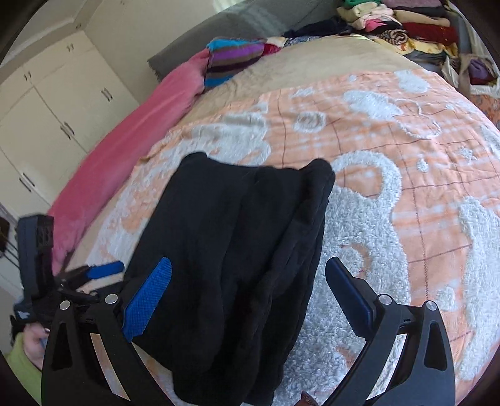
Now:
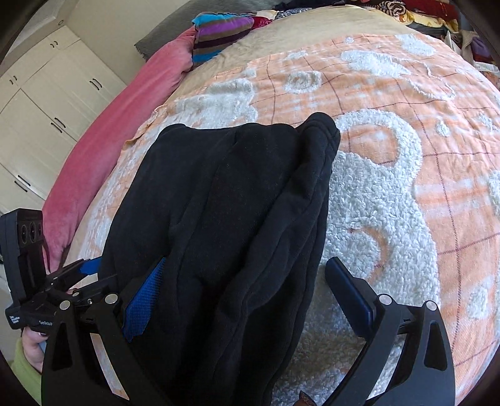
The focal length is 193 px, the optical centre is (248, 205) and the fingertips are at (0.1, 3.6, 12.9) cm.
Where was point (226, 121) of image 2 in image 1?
[242, 153]
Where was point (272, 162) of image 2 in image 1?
[284, 197]
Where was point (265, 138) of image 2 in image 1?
[278, 180]
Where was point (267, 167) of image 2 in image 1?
[280, 201]
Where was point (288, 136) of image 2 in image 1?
[296, 178]
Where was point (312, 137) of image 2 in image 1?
[313, 180]
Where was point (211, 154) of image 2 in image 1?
[234, 188]
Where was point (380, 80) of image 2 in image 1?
[374, 123]
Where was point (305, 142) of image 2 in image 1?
[308, 183]
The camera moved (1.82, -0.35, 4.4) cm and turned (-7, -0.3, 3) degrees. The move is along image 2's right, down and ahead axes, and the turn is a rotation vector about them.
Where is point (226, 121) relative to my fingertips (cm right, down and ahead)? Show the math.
In image 1: (242, 153)
Lens distortion: too large to triangulate
Depth by eye ~ 26.0 cm
Right of the camera ~ -3.2 cm
Down from the camera ~ -12.2 cm
From the fingertips = (right, down, depth) - fingertips = (-3.2, -12.2, 26.0) - (0.1, 3.6, 12.9) = (-3.3, -15.8, 13.1) cm
Between the fingers? no
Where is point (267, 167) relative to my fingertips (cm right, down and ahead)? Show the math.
In image 1: (280, 201)
Lens distortion: too large to triangulate
Depth by eye ~ 11.2 cm
Right of the camera = (x - centre x) * depth / focal length = (267 - 248) * 11.2 / 193 = 1.1 cm
Down from the camera = (y - centre y) * depth / focal length = (167 - 205) * 11.2 / 193 = -2.2 cm
From the fingertips = (right, down, depth) - fingertips = (1.1, -2.2, 11.2) - (0.1, 3.6, 12.9) = (1.0, -5.8, -1.7) cm
Between the fingers? no
